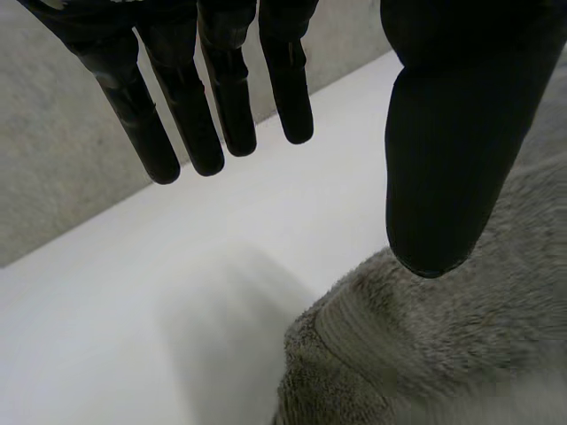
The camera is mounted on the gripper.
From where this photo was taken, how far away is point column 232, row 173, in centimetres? 51 centimetres
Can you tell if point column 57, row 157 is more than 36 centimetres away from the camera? Yes
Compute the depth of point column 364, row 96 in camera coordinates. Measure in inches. 24 inches
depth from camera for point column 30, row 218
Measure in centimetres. 54 centimetres
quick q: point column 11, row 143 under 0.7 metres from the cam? Yes
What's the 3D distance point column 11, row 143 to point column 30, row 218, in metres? 0.11 metres
